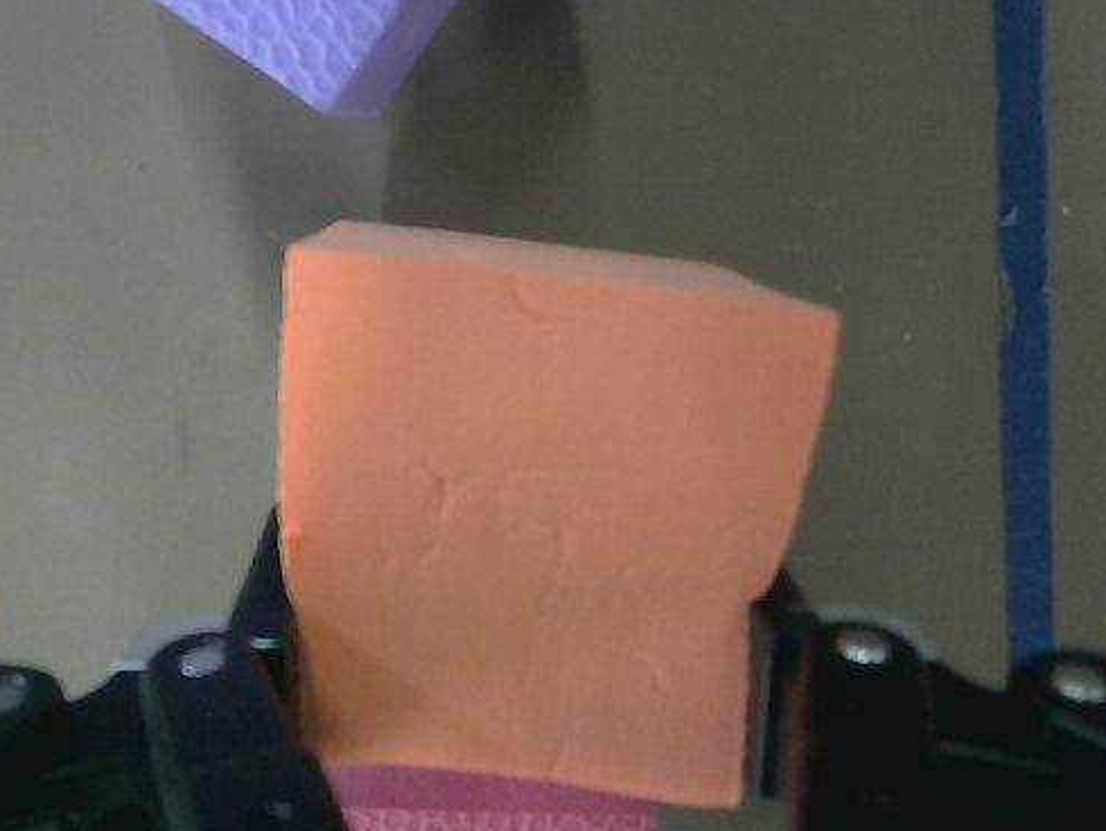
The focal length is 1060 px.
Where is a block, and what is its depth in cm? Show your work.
Position in the image: (545, 448)
Endpoints: (281, 484), (785, 544)
Size in pixels = √((785 - 281)² + (544 - 484)²) = 508 px
True size ≈ 6.2 cm
Depth = focal length · true size / size in pixels = 1060 · 6.2 / 508 = 12.9 cm
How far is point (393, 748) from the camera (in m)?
0.132
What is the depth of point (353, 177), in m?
0.224
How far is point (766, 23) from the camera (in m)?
0.215
